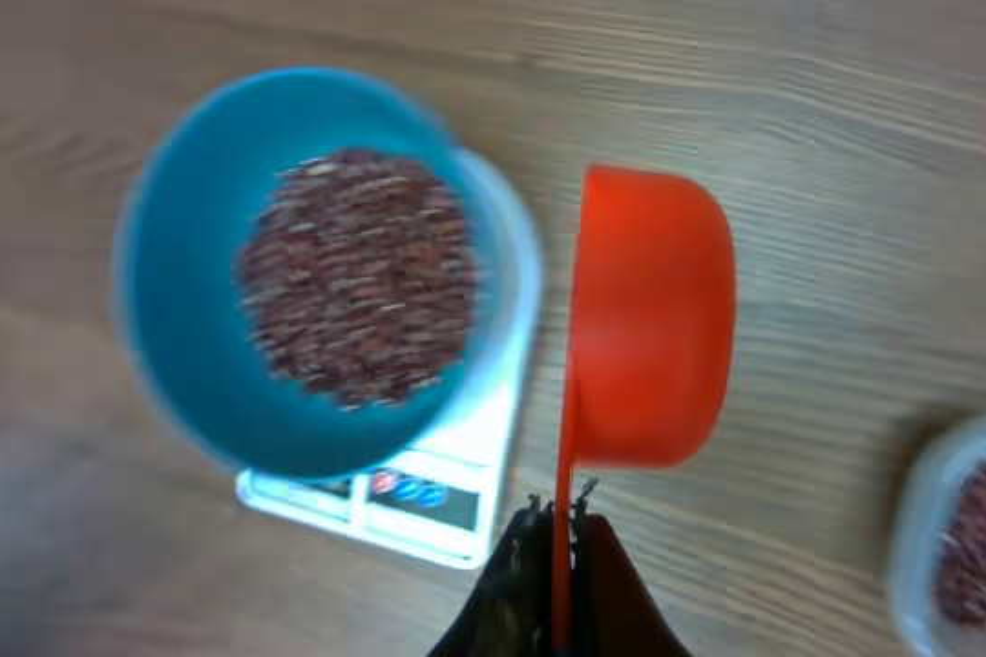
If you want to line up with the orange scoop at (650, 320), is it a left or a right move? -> right
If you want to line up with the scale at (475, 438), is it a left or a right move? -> left
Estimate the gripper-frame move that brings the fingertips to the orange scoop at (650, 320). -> right by 1.2 cm / up by 3.2 cm / forward by 1.7 cm
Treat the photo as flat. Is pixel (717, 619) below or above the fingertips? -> below
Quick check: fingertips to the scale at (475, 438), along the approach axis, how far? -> approx. 18.3 cm
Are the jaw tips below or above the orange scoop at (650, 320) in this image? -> below
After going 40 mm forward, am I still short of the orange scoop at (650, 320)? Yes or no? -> no
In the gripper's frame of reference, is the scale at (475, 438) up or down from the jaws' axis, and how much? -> down by 11.0 cm
